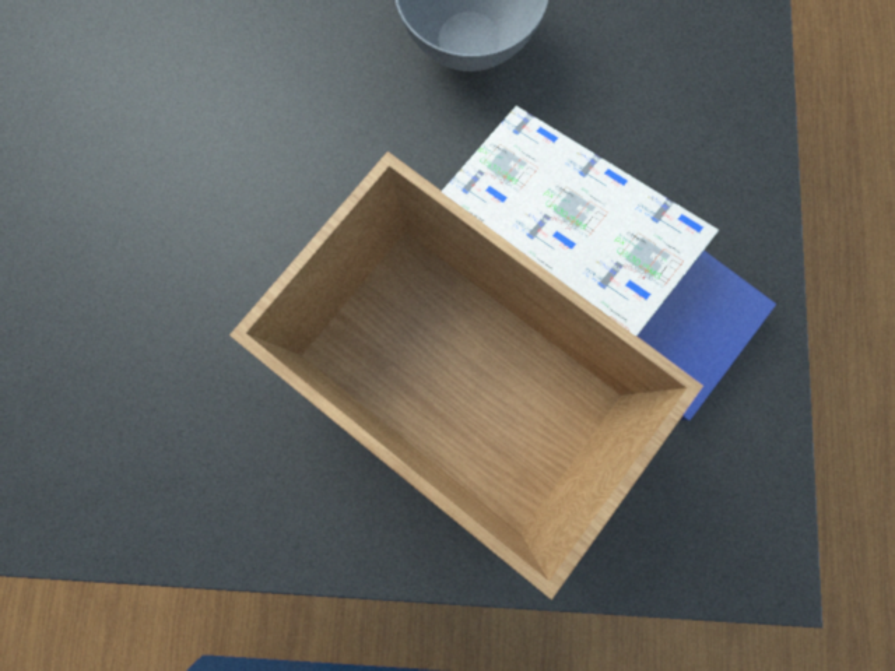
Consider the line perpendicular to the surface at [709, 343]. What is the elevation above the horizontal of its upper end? 90 deg
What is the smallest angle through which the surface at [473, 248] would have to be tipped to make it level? 90 deg
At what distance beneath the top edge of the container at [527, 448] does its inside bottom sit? 11 centimeters
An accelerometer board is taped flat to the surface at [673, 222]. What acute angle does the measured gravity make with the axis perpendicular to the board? 9 deg
